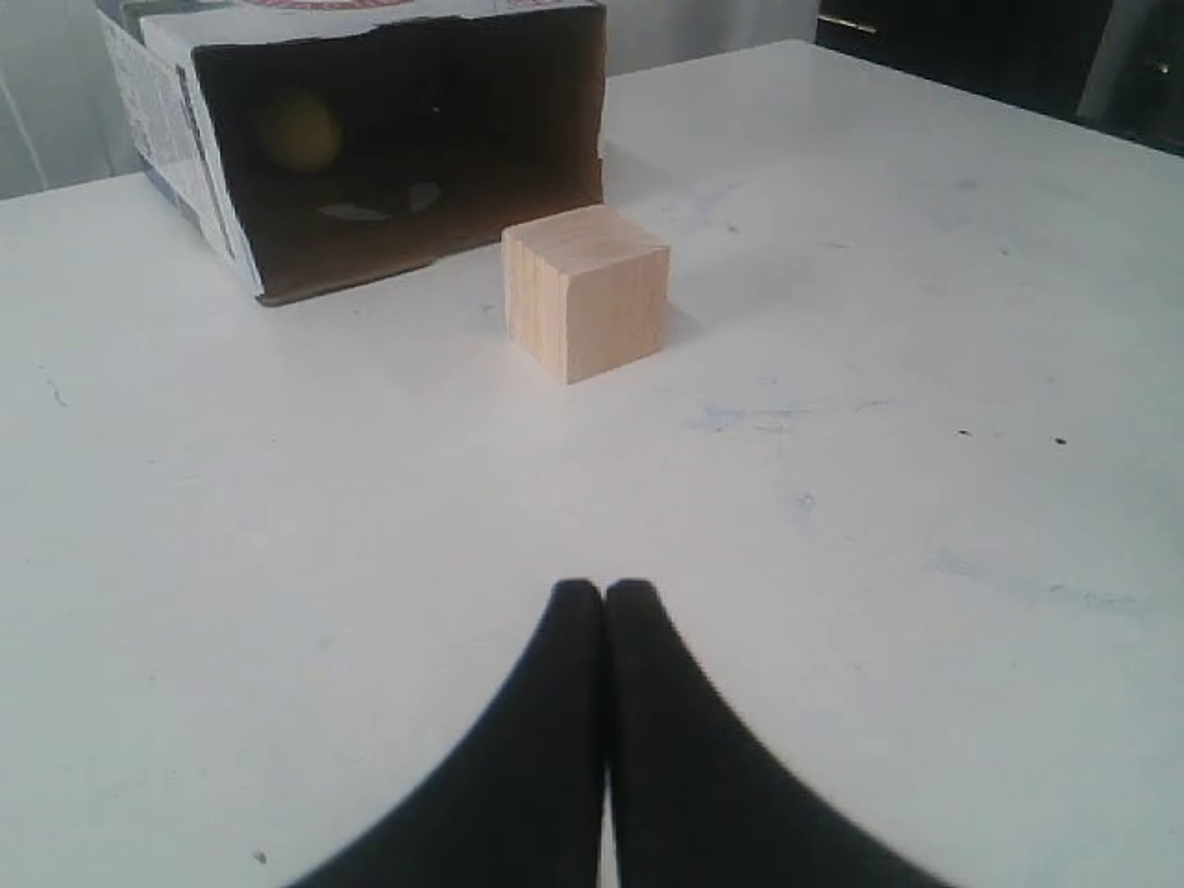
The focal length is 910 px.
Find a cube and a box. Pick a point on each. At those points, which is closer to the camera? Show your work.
Cube: at (585, 272), depth ≈ 41.5 cm
Box: at (463, 102), depth ≈ 52.9 cm
Compare the depths: 41.5 < 52.9
Answer: cube
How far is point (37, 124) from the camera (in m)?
0.666
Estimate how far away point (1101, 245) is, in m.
0.590
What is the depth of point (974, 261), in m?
0.566
